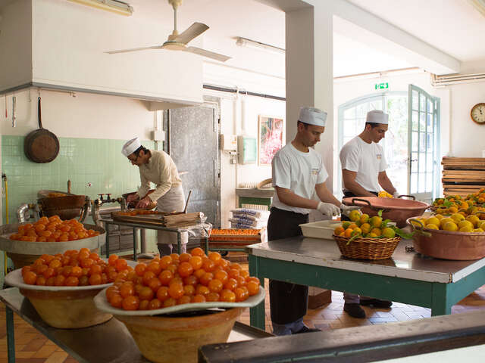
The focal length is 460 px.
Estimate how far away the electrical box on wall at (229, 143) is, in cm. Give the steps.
Edge pixels: (228, 134), (228, 151)
Actual size ≈ 30.5 cm
Apparent size = 151 − 134 = 17 px
Depth = focal length × actual size ÷ apparent size = 460 × 30.5 ÷ 17 = 825.3 cm
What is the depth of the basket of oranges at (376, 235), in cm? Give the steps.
Edge pixels: (333, 236), (410, 236)
Actual size ≈ 37.9 cm
Apparent size = 410 − 333 = 77 px
Depth = focal length × actual size ÷ apparent size = 460 × 37.9 ÷ 77 = 226.4 cm
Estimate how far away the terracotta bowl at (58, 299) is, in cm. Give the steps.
Edge pixels: (5, 278), (112, 317)
Actual size ≈ 38.9 cm
Apparent size = √((112 − 5)² + (317 − 278)²) = 114 px
Depth = focal length × actual size ÷ apparent size = 460 × 38.9 ÷ 114 = 157.0 cm
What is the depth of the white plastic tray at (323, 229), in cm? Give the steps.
Edge pixels: (301, 225), (340, 224)
Actual size ≈ 25.3 cm
Apparent size = √((340 − 301)² + (225 − 224)²) = 39 px
Depth = focal length × actual size ÷ apparent size = 460 × 25.3 ÷ 39 = 298.4 cm
